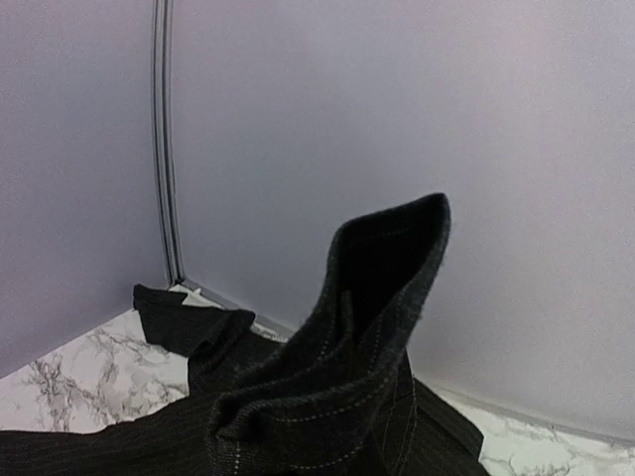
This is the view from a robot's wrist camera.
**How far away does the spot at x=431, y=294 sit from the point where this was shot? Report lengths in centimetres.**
About 43.9 centimetres.

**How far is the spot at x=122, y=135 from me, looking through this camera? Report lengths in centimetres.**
About 58.0 centimetres.

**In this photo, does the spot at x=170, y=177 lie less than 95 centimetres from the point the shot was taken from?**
Yep.

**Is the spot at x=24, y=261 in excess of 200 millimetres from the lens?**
Yep.

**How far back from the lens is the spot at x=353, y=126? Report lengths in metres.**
About 0.433 metres.

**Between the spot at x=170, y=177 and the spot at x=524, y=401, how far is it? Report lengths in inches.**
About 30.3 inches.

